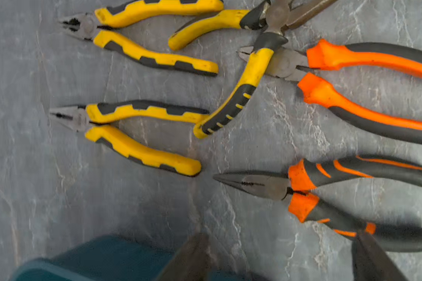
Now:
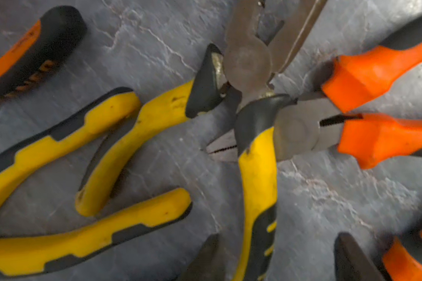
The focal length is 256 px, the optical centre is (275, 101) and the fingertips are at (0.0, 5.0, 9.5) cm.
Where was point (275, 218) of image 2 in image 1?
[250, 95]
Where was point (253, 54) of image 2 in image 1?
[282, 11]
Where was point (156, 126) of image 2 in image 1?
[224, 21]
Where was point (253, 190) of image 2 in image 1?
[248, 71]
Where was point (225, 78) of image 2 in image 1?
[265, 16]
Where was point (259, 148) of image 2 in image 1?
[261, 54]
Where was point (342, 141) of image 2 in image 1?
[301, 81]
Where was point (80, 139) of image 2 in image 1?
[190, 9]
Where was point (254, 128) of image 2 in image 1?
[264, 44]
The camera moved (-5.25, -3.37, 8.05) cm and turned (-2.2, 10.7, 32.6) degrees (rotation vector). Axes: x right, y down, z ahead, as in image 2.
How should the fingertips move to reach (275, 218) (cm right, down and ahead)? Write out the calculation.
Match in image 1: (250, 95)
Lens distortion: small
With the camera's turn undone = (250, 95) rotated by (2.2, -10.7, -32.6) degrees = (201, 114)
Disparity in y = 114 − 218 = -104 px
Pixels from centre = 114 − 101 = 13 px
Depth = (focal length × move down − pixels from centre × move ahead) / disparity = (256 × (-3.37) − 13 × 8.05) / (-104) = (-862.72 − 104.65) / (-104) = -967.37 / (-104) = 9.3 cm
Right of the camera ≈ 0.0 cm
Down from the camera ≈ 4.0 cm
Offset = (right, down, depth) − fingertips = (0.0, 4.0, 9.3) − (0.0, 5.0, 9.5) = (0.0, -1.0, -0.2) cm
Would closing now pinch that exact spot? maybe
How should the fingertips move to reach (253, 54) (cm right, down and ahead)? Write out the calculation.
Match in image 1: (282, 11)
Lens distortion: small, but non-square pixels can throw off triangulation
Depth by eye ≈ 9.1 cm
Right of the camera = (x − centre x) × depth / focal length = (253 − 275) × 9.1 / 256 = -0.8 cm
Down from the camera = (y − centre y) × depth / focal length = (54 − 101) × 9.1 / 256 = -1.7 cm
Offset = (right, down, depth) − fingertips = (-0.8, -1.7, 9.1) − (0.0, 5.0, 9.5) = (-0.8, -6.7, -0.4) cm
Would closing now pinch that exact spot? no
